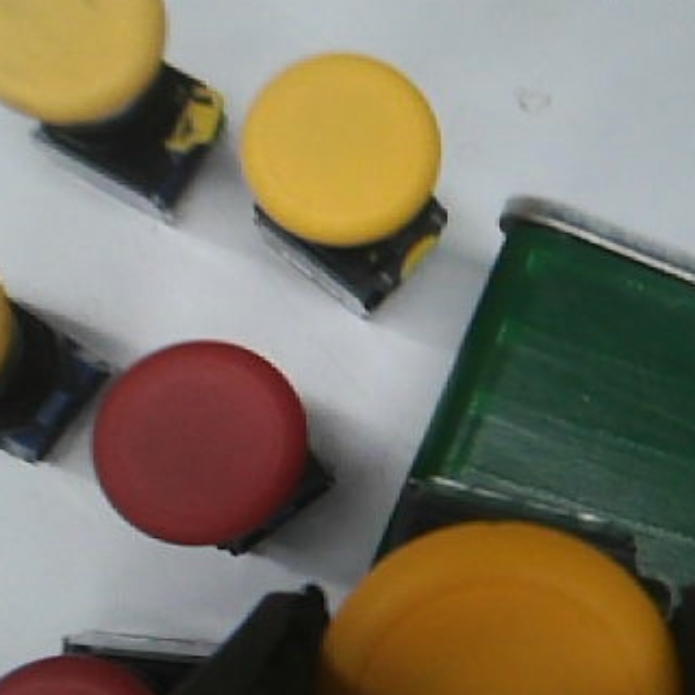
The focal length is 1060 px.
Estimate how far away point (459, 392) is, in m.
0.210
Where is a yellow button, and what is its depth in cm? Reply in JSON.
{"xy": [344, 140], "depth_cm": 20.4}
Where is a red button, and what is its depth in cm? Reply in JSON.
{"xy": [203, 422], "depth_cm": 19.4}
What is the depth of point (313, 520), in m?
0.269
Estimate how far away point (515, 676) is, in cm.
11.3
